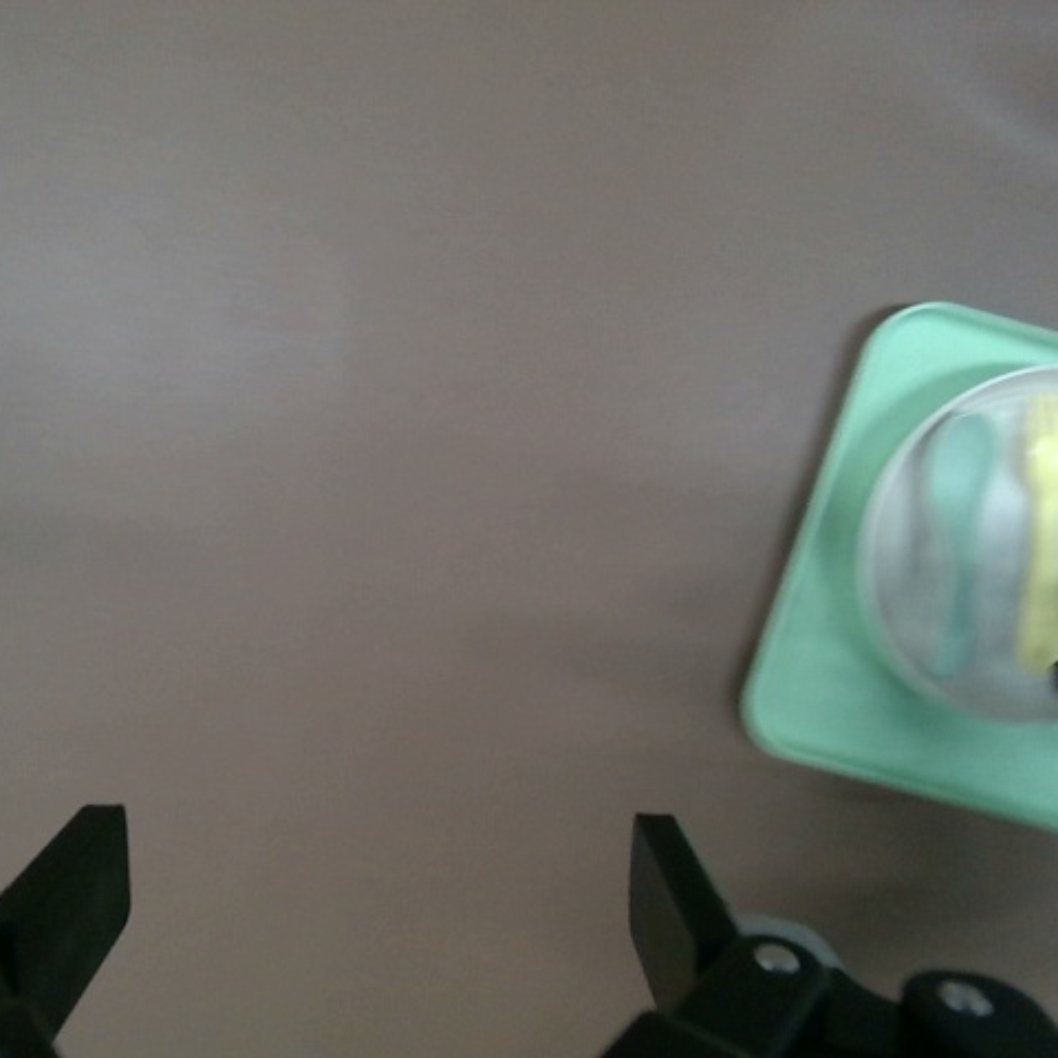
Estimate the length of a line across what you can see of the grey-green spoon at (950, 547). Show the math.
Physical size: about 14.7 cm
Edges: (935, 675), (966, 414)
Size in pixels = sqrt((966 - 935)^2 + (675 - 414)^2) = 263 px
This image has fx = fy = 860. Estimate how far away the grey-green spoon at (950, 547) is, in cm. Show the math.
Distance = focal length * physical size / size in pixels = 860 * 14.7 / 263 = 48.1 cm
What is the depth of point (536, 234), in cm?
46.9
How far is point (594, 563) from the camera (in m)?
0.494
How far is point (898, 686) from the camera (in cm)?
49.7
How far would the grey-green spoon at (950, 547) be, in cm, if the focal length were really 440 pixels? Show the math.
Distance = focal length * physical size / size in pixels = 440 * 14.7 / 263 = 24.6 cm
